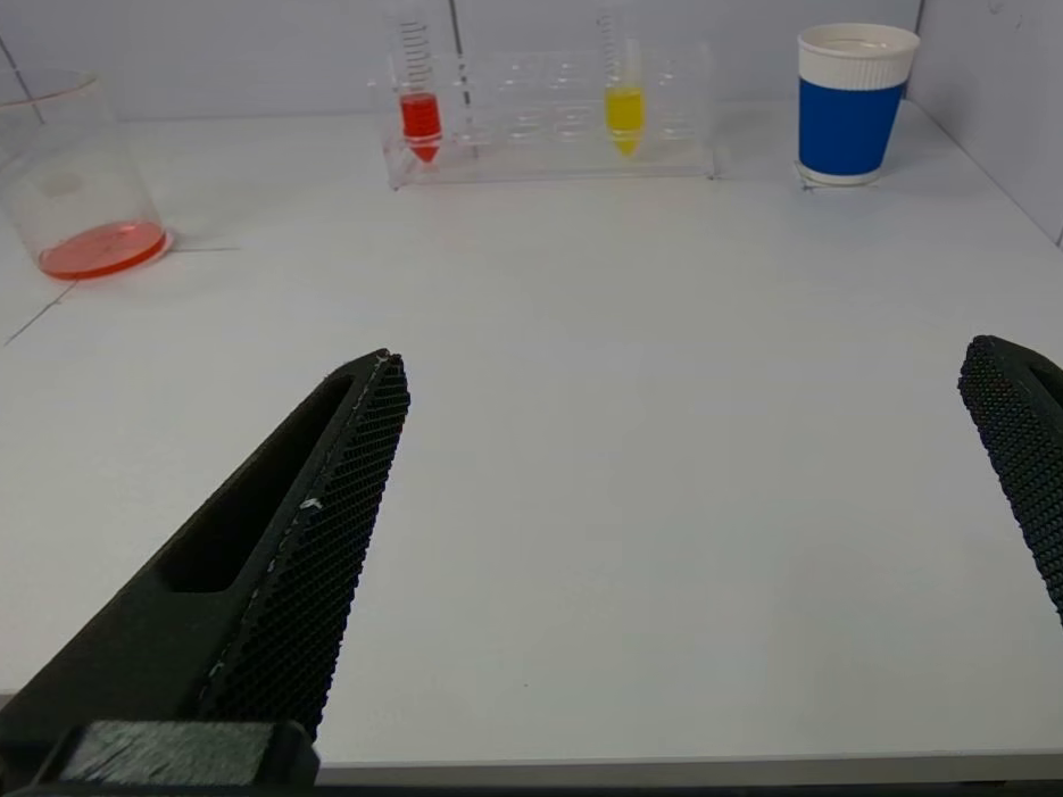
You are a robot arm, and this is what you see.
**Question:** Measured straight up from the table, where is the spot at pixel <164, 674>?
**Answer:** 0.153 m

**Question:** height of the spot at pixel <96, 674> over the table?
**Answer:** 0.153 m

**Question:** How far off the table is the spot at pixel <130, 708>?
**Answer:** 0.153 m

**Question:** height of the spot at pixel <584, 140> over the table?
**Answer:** 0.023 m

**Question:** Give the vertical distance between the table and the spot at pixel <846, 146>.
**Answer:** 0.030 m

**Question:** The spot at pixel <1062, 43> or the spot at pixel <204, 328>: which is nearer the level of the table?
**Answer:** The spot at pixel <204, 328>

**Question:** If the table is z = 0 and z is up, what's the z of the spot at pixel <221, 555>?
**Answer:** 0.147 m

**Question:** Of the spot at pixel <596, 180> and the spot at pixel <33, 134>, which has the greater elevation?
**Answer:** The spot at pixel <33, 134>

